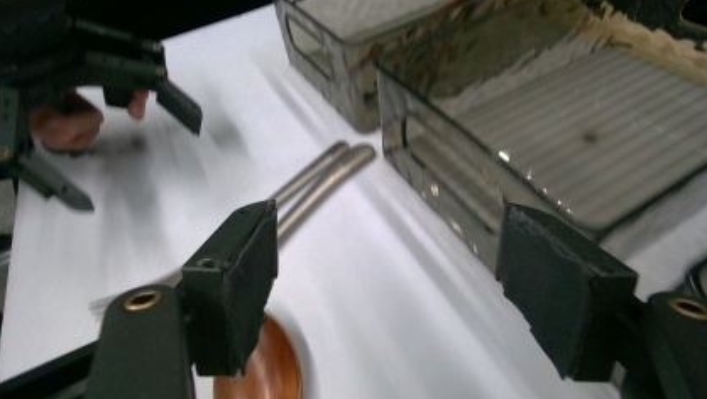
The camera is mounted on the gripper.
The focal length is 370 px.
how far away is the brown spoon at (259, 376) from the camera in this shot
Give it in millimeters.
167 millimeters
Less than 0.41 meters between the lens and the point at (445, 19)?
Yes
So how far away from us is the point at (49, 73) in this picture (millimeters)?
233 millimeters
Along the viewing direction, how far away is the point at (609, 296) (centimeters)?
6.5 centimeters
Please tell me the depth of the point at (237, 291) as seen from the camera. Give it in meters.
0.070 meters
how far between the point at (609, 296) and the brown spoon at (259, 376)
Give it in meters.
0.149 meters
